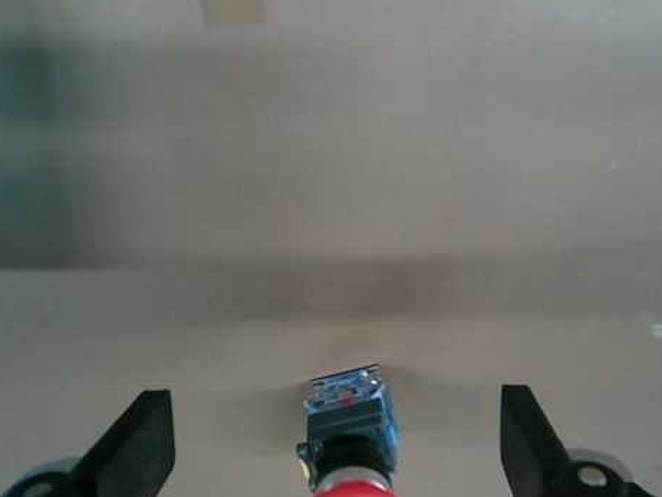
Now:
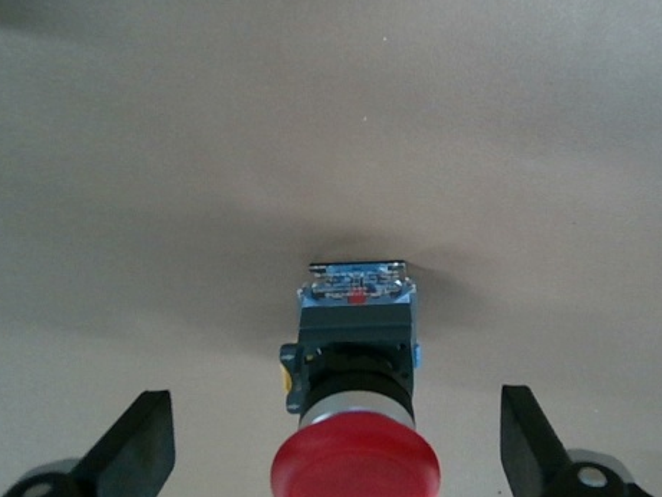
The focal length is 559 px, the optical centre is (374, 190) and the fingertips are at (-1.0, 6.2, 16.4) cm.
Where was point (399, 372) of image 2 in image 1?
[379, 450]
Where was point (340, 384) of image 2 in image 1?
[336, 464]
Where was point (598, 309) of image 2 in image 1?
[529, 371]
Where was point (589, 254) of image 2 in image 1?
[510, 333]
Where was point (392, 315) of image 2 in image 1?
[371, 408]
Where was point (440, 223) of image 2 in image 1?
[395, 333]
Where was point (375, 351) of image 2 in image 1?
[359, 437]
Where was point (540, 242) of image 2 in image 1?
[472, 331]
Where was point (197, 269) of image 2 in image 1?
[230, 399]
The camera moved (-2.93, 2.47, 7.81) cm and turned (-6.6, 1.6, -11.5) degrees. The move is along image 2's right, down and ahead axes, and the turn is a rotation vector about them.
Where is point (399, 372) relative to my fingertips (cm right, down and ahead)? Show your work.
In image 1: (379, 450)
Lens distortion: small
With the camera's turn undone = (379, 450) rotated by (6.6, -1.6, 11.5) degrees = (320, 371)
Shift in x = 320 − 399 = -79 px
Pixels from centre = 320 − 374 = -54 px
Depth = (focal length × move right − pixels from centre × move ahead) ÷ shift = (559 × (-2.93) − (-54) × 7.81) ÷ (-79) = (-1637.87 − (-421.74)) ÷ (-79) = -1216.13 ÷ (-79) = 15.4 cm
Right of the camera = (x − centre x) × depth ÷ focal length = (399 − 374) × 15.4 ÷ 559 = 0.7 cm
Down from the camera = (y − centre y) × depth ÷ focal length = (372 − 190) × 15.4 ÷ 559 = 5.0 cm
Offset = (right, down, depth) − fingertips = (0.7, 5.0, 15.4) − (-1.0, 6.2, 16.4) = (1.7, -1.2, -1.0) cm
Between the fingers? maybe
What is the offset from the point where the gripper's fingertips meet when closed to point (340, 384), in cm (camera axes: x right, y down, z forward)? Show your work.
In image 1: (336, 464)
Lens distortion: small
With the camera's turn undone = (336, 464) rotated by (6.6, -1.6, 11.5) degrees = (277, 375)
Shift in x = 277 − 340 = -63 px
Pixels from centre = 277 − 374 = -97 px
Depth = (focal length × move right − pixels from centre × move ahead) ÷ shift = (559 × (-2.93) − (-97) × 7.81) ÷ (-63) = (-1637.87 − (-757.57)) ÷ (-63) = -880.3 ÷ (-63) = 14.0 cm
Right of the camera = (x − centre x) × depth ÷ focal length = (340 − 374) × 14.0 ÷ 559 = -0.9 cm
Down from the camera = (y − centre y) × depth ÷ focal length = (384 − 190) × 14.0 ÷ 559 = 4.9 cm
Offset = (right, down, depth) − fingertips = (-0.9, 4.9, 14.0) − (-1.0, 6.2, 16.4) = (0.1, -1.3, -2.4) cm
Between the fingers? maybe
